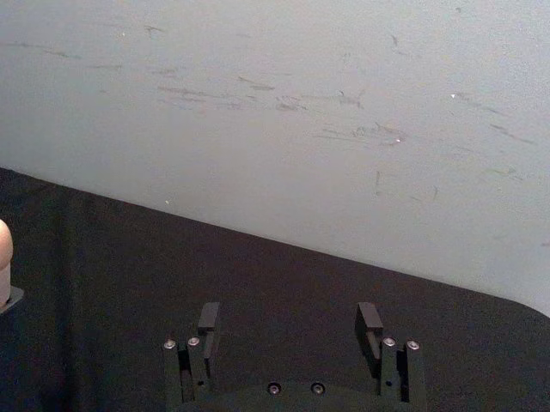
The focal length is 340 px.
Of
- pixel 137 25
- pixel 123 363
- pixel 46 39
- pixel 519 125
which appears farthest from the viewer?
pixel 46 39

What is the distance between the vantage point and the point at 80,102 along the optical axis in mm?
414

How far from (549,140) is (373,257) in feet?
0.69

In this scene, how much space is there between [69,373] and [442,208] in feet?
1.22

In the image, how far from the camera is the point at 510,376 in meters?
0.29

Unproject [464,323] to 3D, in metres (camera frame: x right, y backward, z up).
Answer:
(0.195, -0.343, -0.120)

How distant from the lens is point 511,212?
0.35 m

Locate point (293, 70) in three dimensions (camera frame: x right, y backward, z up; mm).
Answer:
(20, -341, 137)

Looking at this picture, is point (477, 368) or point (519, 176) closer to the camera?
point (477, 368)

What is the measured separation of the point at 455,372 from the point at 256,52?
351 millimetres

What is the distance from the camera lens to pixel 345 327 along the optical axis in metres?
0.32

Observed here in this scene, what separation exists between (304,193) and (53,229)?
0.29 metres

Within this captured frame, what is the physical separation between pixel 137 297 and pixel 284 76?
259mm

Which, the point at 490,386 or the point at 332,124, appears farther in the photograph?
the point at 332,124

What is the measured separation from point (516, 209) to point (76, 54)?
0.52 m

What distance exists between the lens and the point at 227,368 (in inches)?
10.33

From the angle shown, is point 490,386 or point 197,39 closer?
point 490,386

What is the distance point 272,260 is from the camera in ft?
1.27

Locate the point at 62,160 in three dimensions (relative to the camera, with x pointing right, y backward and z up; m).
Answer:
(-0.289, -0.460, 0.063)

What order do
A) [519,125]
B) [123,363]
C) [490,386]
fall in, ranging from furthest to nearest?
[519,125] > [490,386] > [123,363]

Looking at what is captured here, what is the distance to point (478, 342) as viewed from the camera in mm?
324

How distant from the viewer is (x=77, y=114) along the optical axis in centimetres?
42.2

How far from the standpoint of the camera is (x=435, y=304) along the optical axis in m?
0.36
